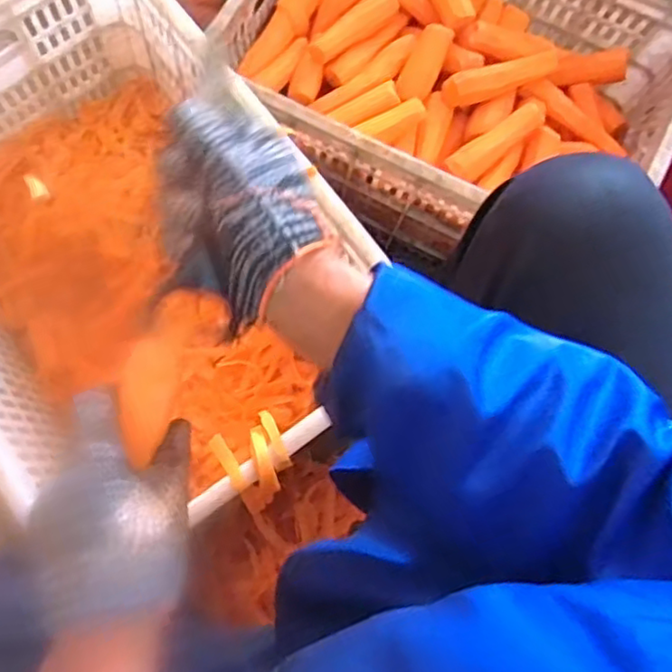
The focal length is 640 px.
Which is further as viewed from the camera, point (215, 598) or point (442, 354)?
point (215, 598)

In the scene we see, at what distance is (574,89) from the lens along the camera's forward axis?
91.7 cm

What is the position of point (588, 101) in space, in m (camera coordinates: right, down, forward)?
(0.331, -0.319, 0.913)

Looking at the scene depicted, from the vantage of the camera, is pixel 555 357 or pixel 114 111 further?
pixel 114 111

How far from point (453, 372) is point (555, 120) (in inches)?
26.33

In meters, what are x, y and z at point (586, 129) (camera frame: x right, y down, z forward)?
(0.317, -0.271, 0.881)

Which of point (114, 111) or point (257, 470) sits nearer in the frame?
point (257, 470)

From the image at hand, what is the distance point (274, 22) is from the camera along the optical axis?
0.855 m

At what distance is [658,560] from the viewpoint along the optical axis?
1.070 ft

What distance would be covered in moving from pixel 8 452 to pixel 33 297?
35.5cm

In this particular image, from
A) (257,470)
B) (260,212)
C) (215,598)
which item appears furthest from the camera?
(215,598)

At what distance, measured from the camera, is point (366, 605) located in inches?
16.18

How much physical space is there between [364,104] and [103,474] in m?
0.648

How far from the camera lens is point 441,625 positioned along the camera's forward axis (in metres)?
0.291

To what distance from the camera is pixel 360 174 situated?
82.3cm

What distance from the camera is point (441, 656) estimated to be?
0.891ft

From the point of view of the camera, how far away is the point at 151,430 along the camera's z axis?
14.39 inches

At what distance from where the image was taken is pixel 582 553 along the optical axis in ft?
1.129

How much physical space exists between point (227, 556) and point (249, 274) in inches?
23.83

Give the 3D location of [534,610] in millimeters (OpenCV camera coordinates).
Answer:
(80, 114, 292)

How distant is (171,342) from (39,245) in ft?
2.055

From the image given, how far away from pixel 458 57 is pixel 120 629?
2.569ft

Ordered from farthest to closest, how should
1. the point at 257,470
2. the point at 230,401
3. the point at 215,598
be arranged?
the point at 215,598, the point at 230,401, the point at 257,470
